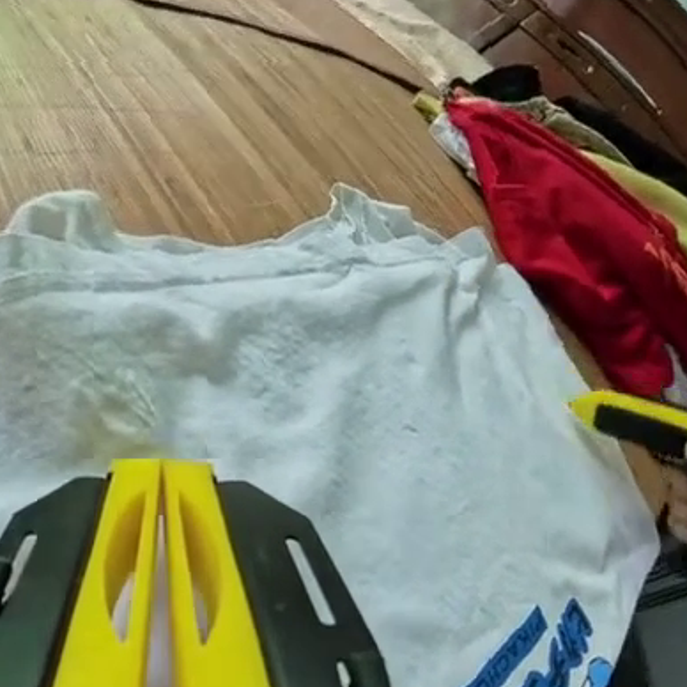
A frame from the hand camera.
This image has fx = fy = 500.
Give me the range from the camera to pixel (523, 503). Answer: Roughly 15.1 in
Depth reading at pixel (319, 432)? Answer: Roughly 11.3 in
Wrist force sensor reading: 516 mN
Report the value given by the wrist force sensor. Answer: 516 mN
Depth of the white t-shirt at (151, 390) from the viewer? Answer: Roughly 8.8 in
please estimate depth for pixel (96, 82) Answer: Roughly 15.6 in
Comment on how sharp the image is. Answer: The image is somewhat soft, with fine details looking smeared.
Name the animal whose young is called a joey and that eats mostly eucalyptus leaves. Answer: The koala
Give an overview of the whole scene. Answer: A white garment with a blue print lies spread out on a wooden-looking surface, with a black and yellow gripper in the foreground. A pile of other clothes, including a bright red one, sits to the right. Dark reddish-brown furniture is visible in the top right corner.
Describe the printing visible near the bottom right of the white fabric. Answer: It has blue lettering and graphics printed on it, some of it set in a slanted blue band.
